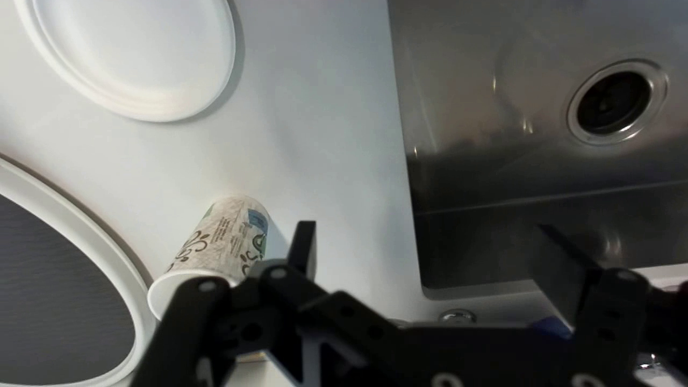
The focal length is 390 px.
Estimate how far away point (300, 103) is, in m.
0.331
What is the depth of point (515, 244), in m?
0.549
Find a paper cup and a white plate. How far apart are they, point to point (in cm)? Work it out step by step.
Paper cup: pixel (231, 237), depth ≈ 33.9 cm
White plate: pixel (135, 54), depth ≈ 31.2 cm
Gap in the image plane ≈ 16.3 cm
Depth gap = 33.9 - 31.2 = 2.7 cm
Distance = √(gap in the image plane² + depth gap²) = √(16.3² + 2.7²) = 16.5 cm
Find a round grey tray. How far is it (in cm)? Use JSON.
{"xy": [49, 301], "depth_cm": 47.2}
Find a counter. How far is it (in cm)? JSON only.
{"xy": [333, 118], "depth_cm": 33.8}
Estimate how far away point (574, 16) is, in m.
0.448
